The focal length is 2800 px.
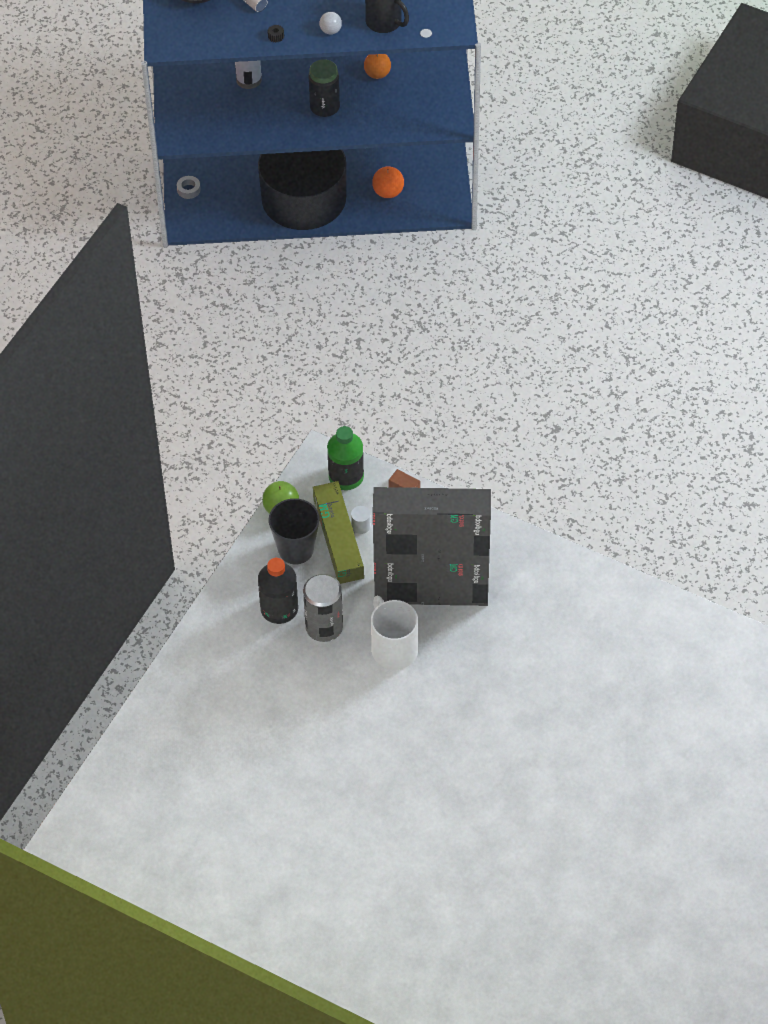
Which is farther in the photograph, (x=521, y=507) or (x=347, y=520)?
(x=521, y=507)

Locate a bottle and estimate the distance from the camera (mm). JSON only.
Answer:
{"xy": [345, 459], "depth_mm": 4983}

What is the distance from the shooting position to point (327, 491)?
5008mm

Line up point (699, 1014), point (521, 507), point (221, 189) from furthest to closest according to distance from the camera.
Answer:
1. point (221, 189)
2. point (521, 507)
3. point (699, 1014)

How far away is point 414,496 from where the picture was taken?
4709 mm

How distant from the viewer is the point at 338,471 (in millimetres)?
5014

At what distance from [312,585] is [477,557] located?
28.6cm

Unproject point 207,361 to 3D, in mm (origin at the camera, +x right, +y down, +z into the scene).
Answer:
(-388, -331, 6159)

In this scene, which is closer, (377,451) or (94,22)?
(377,451)

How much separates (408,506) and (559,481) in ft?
4.299

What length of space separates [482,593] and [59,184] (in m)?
2.036

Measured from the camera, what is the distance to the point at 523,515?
232.84 inches

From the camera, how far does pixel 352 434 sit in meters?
4.966

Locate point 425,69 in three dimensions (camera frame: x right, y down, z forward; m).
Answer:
(0.092, -0.986, 6.240)

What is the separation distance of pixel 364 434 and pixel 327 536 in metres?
1.109

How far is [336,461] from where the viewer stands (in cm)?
499.2

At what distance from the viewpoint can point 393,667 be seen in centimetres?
483.5

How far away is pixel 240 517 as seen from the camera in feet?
19.422

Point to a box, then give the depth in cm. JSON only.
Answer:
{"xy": [338, 532], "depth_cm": 495.7}
